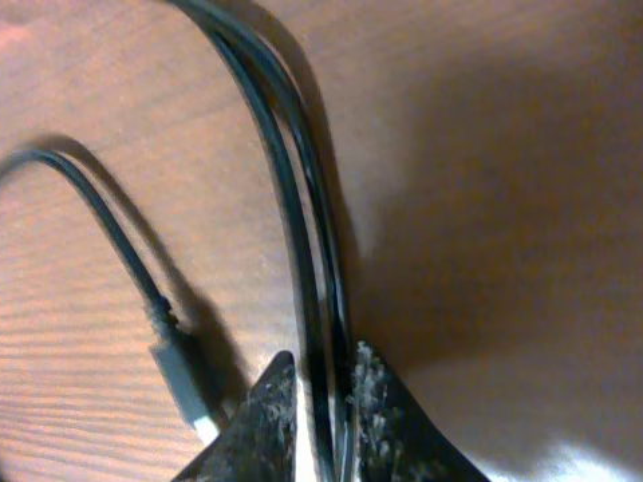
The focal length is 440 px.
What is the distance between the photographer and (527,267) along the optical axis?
80 millimetres

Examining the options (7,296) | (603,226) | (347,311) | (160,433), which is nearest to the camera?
(603,226)

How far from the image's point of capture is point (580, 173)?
7.4 centimetres

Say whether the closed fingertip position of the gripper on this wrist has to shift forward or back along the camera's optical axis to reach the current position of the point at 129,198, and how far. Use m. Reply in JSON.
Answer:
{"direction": "forward", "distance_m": 0.023}

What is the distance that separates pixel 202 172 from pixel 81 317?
0.067 meters

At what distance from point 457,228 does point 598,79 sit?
0.034 m

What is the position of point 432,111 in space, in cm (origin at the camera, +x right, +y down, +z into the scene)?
(2.1, -2.5, 8.3)

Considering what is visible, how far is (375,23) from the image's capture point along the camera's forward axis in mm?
85

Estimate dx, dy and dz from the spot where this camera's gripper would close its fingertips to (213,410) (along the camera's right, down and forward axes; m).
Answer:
(-0.026, 0.008, 0.013)

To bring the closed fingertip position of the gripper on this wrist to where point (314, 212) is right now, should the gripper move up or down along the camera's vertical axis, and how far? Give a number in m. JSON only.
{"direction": "up", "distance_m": 0.041}

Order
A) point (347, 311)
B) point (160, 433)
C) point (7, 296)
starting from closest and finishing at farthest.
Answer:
point (347, 311) → point (160, 433) → point (7, 296)

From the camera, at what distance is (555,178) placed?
76 millimetres

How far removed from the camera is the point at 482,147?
0.080 metres

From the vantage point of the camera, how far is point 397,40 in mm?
83

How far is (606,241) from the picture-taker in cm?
7.4

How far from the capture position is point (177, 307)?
4.60 inches

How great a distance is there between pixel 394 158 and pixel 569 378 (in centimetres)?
5.3

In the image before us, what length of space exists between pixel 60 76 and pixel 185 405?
3.84 inches

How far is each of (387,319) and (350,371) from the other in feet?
0.046

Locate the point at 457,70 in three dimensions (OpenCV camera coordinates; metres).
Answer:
(0.025, -0.032, 0.080)

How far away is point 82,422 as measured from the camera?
0.465ft

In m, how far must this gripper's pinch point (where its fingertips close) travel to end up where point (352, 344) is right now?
0.014

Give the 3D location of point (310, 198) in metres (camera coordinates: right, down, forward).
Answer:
(-0.002, -0.009, 0.095)

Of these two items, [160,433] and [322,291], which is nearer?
[322,291]

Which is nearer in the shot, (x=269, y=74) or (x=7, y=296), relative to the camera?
(x=269, y=74)

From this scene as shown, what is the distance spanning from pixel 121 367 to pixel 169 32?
0.312 feet

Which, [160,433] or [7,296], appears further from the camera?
[7,296]
